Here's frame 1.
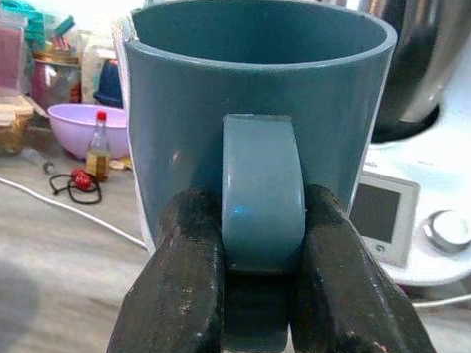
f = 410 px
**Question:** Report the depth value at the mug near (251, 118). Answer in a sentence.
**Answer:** The mug near (251, 118) appears at a camera distance of 8.4 cm.

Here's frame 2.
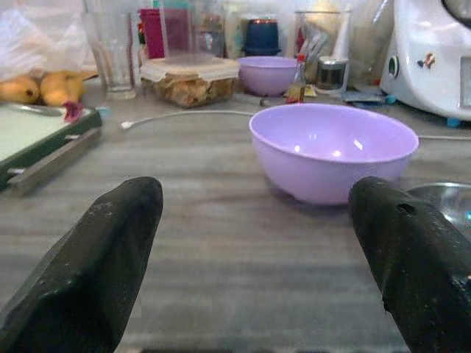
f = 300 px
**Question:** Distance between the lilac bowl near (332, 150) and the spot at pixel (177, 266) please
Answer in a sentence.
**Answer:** A straight line from the lilac bowl near (332, 150) to the spot at pixel (177, 266) would be 19.1 cm long.

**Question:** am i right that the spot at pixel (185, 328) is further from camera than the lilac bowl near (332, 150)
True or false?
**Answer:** false

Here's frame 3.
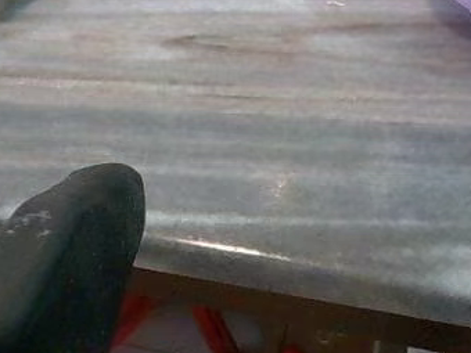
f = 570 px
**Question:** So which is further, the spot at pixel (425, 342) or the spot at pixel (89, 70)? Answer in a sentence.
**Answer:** Of the spot at pixel (425, 342) and the spot at pixel (89, 70), the one with the larger depth is the spot at pixel (89, 70).

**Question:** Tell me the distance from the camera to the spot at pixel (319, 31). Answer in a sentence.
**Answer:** The camera's distance to the spot at pixel (319, 31) comes out to 26.6 cm.

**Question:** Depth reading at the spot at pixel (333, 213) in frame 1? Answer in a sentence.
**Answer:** The camera sees the spot at pixel (333, 213) in frame 1 at a depth of 8.0 cm.

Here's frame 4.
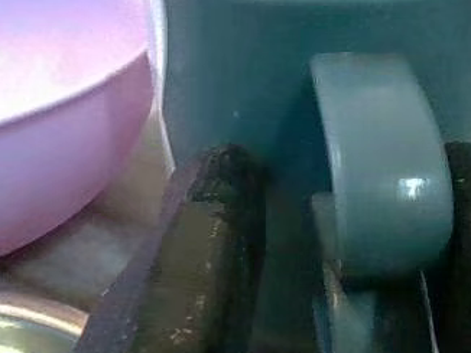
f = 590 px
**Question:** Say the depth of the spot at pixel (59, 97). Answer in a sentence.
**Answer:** The camera is separated from the spot at pixel (59, 97) by 13.5 cm.

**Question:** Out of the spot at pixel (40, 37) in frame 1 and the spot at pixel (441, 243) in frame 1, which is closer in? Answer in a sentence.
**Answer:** Of the spot at pixel (40, 37) in frame 1 and the spot at pixel (441, 243) in frame 1, the one in front from the camera's view is the spot at pixel (441, 243) in frame 1.

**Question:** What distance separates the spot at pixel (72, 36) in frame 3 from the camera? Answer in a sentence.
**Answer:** The camera sees the spot at pixel (72, 36) in frame 3 at a depth of 27.9 cm.

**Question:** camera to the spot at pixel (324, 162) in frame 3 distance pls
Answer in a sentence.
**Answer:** The range from the camera to the spot at pixel (324, 162) in frame 3 is 19.5 cm.

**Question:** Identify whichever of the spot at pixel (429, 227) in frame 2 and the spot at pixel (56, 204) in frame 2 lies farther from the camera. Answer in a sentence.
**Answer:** As for the spot at pixel (429, 227) in frame 2 and the spot at pixel (56, 204) in frame 2, the farther away is the spot at pixel (56, 204) in frame 2.

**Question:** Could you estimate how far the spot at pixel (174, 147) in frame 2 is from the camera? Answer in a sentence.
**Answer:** The camera's distance to the spot at pixel (174, 147) in frame 2 comes out to 37.2 cm.

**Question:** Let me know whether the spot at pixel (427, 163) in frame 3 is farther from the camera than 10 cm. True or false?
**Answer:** true

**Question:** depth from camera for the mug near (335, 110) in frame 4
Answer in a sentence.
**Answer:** The estimated depth of the mug near (335, 110) in frame 4 from the camera is 7.8 cm.

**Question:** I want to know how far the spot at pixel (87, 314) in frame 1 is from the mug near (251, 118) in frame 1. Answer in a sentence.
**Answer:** The vector from the spot at pixel (87, 314) in frame 1 to the mug near (251, 118) in frame 1 has a length of 23.2 cm.

